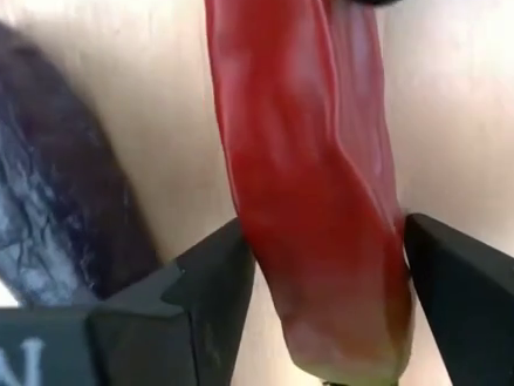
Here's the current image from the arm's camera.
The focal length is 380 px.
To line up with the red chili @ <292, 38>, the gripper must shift left.
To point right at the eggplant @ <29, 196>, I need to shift 75 mm to the left and 19 mm up.
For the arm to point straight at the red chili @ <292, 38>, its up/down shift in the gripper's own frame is 54 mm up.
